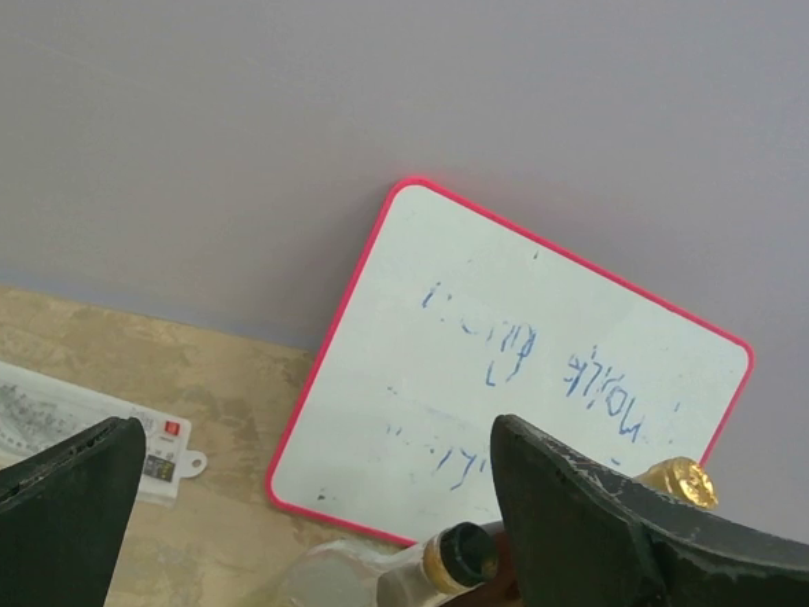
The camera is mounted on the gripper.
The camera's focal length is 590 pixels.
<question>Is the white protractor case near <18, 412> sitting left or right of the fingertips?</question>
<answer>left</answer>
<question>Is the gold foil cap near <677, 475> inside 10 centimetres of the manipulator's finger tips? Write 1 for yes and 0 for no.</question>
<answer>0</answer>
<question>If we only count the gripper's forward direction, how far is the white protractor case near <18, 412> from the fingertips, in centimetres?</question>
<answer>17.9</answer>
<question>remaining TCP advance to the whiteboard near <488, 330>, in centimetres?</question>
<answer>26.4</answer>
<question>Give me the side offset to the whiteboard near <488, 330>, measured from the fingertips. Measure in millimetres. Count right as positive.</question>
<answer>+132</answer>
